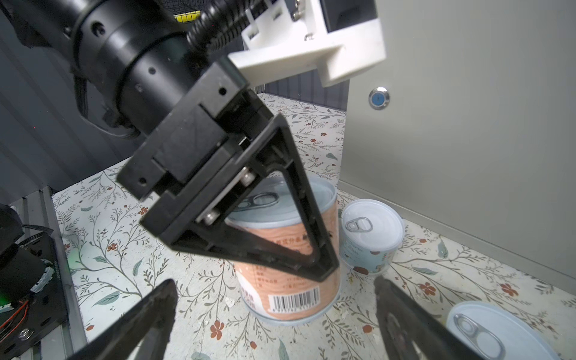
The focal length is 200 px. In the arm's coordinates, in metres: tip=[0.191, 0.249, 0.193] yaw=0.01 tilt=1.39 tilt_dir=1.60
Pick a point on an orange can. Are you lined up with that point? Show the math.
Orange can: pixel (286, 299)
Where the gripper would land if lowered vertically: (280, 319)
Offset right in the image ≈ 0.004 m
Offset up in the image ≈ 0.006 m
Image right, in the arm's axes = (cos(yaw), sin(yaw)) = (cos(0.01), sin(0.01)) = (1.000, 0.010)
Image up, in the arm's axes = (-sin(yaw), cos(yaw)) = (-0.010, 1.000)
Move = offset right × image right + offset up × image up = 0.004 × (1.000, 0.010) + 0.006 × (-0.010, 1.000) = (0.004, 0.006) m
New position = tip + move = (0.191, 0.249) + (0.004, 0.006) = (0.195, 0.255) m
Length of the move = √(0.004² + 0.006²) = 0.007 m
Lined up (within 0.02 m)? 0.007 < 0.02, so yes
